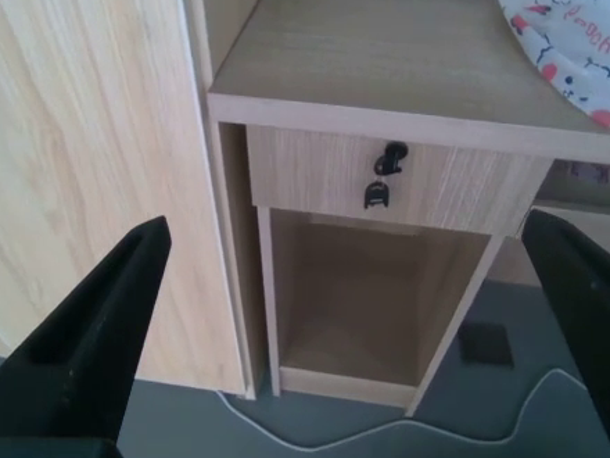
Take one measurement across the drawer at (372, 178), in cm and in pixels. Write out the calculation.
Physical size ≈ 29.3 cm
Edges: (250, 165), (532, 197)
Size in the image = sqrt((532 - 250)^2 + (197 - 165)^2) = 284 px
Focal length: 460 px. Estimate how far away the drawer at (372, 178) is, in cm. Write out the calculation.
Distance = focal length * physical size / size in the image = 460 * 29.3 / 284 = 47.5 cm
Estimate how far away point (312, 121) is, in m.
0.41
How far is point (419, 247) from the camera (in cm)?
100.0
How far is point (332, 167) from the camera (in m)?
0.47
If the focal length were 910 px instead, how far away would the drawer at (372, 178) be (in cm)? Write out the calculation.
Distance = focal length * physical size / size in the image = 910 * 29.3 / 284 = 93.9 cm
